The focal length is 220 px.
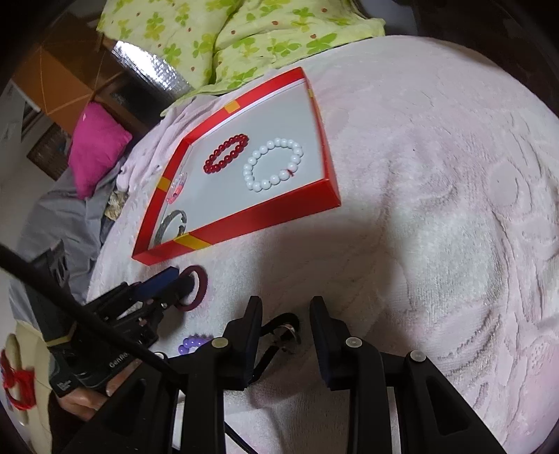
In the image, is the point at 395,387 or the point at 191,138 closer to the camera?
the point at 395,387

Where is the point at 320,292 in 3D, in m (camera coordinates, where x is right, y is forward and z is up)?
(0.023, 0.129, -0.028)

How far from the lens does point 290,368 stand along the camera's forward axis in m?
0.12

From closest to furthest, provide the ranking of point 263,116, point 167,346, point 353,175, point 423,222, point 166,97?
point 423,222 → point 353,175 → point 167,346 → point 263,116 → point 166,97

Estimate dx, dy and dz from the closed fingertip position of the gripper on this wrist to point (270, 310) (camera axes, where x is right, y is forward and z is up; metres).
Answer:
(-0.010, 0.011, -0.007)

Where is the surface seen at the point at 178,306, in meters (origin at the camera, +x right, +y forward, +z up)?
(-0.104, 0.188, -0.059)

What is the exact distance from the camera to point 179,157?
0.35 metres

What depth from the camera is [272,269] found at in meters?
0.15

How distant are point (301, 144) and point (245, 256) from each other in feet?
0.40

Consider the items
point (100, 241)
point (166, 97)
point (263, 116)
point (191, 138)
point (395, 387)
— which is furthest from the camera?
point (166, 97)

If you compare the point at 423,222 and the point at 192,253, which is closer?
the point at 423,222

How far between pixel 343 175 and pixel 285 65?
19.10 inches

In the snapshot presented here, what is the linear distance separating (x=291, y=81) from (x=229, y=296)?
0.33 meters

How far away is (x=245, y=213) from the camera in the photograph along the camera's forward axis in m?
0.15

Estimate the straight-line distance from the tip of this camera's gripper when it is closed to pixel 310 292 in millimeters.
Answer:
18

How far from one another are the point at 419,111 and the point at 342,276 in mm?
184

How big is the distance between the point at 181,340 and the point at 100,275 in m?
0.51

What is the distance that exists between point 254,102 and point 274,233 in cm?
27.4

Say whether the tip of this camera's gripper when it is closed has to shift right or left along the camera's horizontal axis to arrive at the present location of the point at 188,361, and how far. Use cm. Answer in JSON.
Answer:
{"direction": "left", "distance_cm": 3.9}

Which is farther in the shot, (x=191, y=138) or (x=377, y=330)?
(x=191, y=138)

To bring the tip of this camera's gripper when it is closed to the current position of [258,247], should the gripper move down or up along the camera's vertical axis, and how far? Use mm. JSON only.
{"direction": "up", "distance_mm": 36}

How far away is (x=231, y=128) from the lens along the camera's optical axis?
0.30 meters

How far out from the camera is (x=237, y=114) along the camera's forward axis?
31.7 centimetres

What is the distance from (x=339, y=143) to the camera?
0.18 m

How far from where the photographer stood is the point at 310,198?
142mm

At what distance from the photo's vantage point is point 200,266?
194 millimetres

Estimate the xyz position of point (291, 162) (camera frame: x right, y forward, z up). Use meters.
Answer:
(0.007, 0.180, 0.074)
